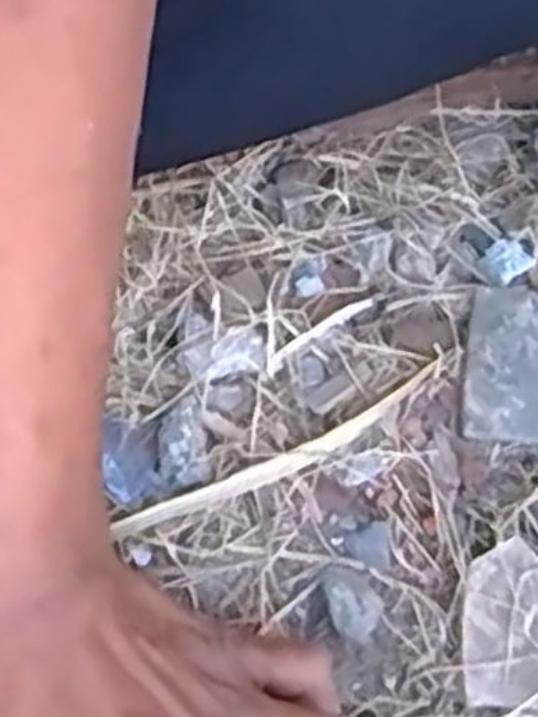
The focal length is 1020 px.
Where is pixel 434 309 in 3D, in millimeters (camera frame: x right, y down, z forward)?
(62, -18, 384)

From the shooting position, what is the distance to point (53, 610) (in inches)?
11.10

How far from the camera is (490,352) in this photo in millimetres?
372

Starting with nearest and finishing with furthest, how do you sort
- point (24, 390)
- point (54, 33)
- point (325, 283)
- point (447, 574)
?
point (54, 33) < point (24, 390) < point (447, 574) < point (325, 283)

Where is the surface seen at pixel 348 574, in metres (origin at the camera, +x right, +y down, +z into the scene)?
(0.026, 0.072, 0.343)

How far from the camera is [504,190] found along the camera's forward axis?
0.406 m

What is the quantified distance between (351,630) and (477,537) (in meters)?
0.058

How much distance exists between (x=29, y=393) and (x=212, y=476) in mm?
111

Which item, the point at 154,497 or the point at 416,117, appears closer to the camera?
the point at 154,497

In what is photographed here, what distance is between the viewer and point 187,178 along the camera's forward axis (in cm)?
38.1

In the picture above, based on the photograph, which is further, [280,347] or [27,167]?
[280,347]

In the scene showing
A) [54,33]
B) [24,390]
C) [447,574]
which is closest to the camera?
[54,33]

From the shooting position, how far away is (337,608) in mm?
338

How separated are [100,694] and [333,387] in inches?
5.59

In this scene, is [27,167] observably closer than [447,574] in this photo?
Yes

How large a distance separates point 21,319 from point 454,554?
0.173m

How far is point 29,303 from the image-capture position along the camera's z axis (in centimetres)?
25.3

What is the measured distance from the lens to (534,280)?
38.7cm

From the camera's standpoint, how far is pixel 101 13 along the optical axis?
0.226m

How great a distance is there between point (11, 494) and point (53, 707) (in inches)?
2.38

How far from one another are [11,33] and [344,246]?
186mm

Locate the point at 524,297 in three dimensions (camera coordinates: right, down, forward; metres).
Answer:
(0.095, -0.023, 0.381)

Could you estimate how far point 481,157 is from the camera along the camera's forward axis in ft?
1.353
